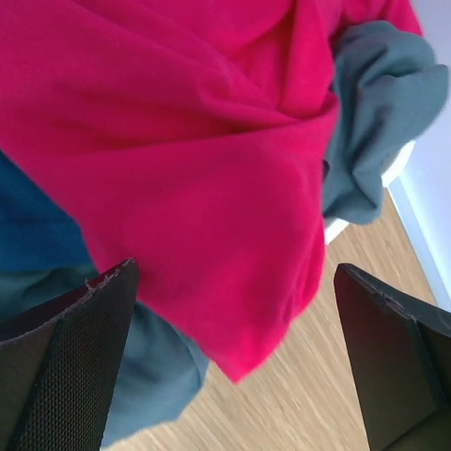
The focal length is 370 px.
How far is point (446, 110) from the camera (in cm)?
33.8
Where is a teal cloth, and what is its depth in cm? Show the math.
Location: (391, 85)
Edge pixels: (377, 216), (396, 28)
Size in pixels = √((396 - 377)² + (216 - 28)²) = 189 px
Physical size ≈ 12.3 cm
Distance from the camera = focal length × physical size / size in pixels = 370 × 12.3 / 189 = 24.1 cm
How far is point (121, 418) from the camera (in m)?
0.188
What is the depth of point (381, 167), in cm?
27.2
